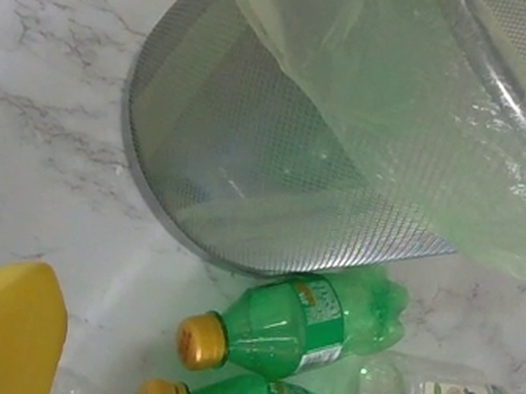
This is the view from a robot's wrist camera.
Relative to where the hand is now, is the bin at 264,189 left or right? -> left
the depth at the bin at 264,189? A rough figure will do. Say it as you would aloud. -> thirty-one centimetres
